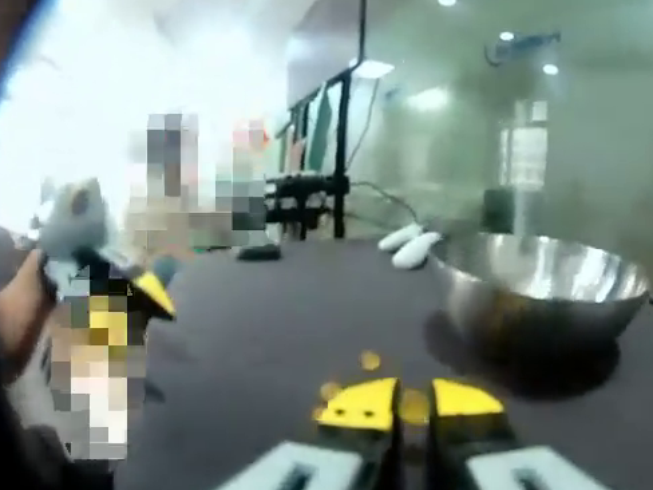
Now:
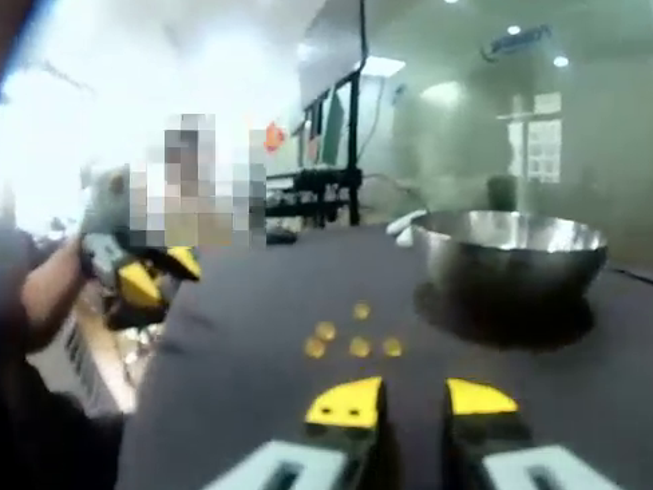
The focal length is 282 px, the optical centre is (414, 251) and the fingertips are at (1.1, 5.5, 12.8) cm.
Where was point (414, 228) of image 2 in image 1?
[430, 258]
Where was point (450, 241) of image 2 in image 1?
[481, 286]
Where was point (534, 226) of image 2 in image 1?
[560, 257]
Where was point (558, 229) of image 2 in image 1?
[585, 259]
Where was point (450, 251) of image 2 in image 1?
[481, 296]
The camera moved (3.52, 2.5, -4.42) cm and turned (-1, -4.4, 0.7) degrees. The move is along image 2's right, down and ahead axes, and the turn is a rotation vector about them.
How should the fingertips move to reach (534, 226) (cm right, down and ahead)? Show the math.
In image 1: (560, 257)
Lens distortion: too large to triangulate
Estimated depth ≈ 33.7 cm
Right of the camera ≈ 15.4 cm
Down from the camera ≈ -3.1 cm
Offset = (right, down, depth) − fingertips = (15.4, -3.1, 33.7) − (1.1, 5.5, 12.8) = (14.3, -8.6, 20.9) cm
Between the fingers? no
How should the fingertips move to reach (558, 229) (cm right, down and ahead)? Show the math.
In image 1: (585, 259)
Lens distortion: too large to triangulate
Estimated depth ≈ 31.3 cm
Right of the camera ≈ 17.7 cm
Down from the camera ≈ -2.7 cm
Offset = (right, down, depth) − fingertips = (17.7, -2.7, 31.3) − (1.1, 5.5, 12.8) = (16.6, -8.2, 18.5) cm
Between the fingers? no
